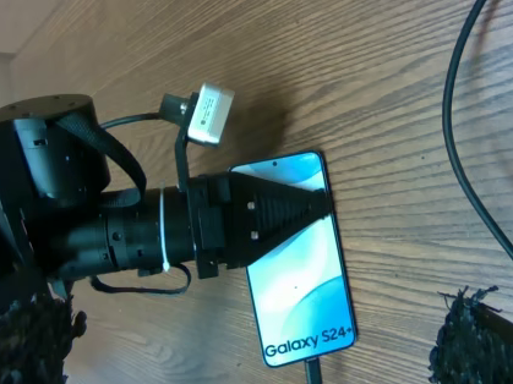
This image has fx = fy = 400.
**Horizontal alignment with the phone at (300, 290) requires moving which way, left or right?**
right

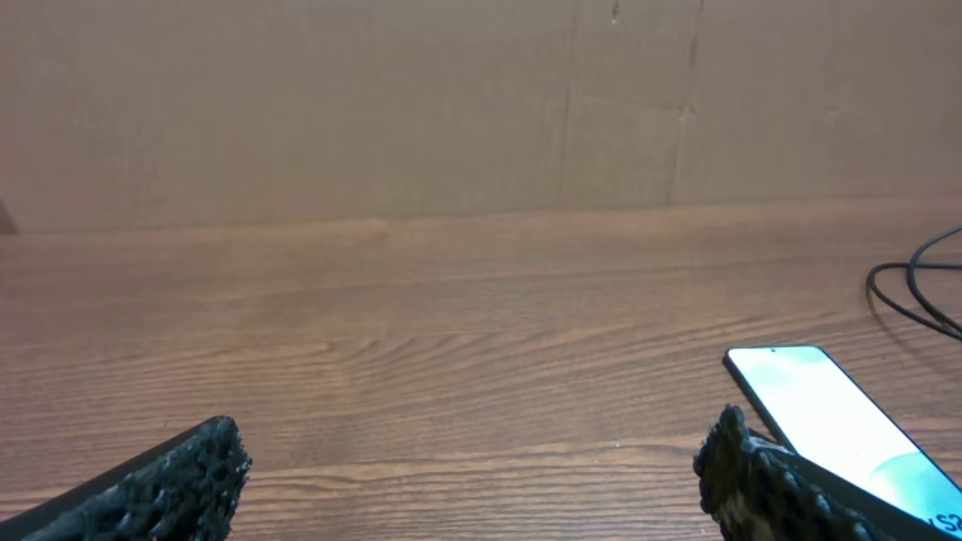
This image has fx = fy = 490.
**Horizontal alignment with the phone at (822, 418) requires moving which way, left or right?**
right

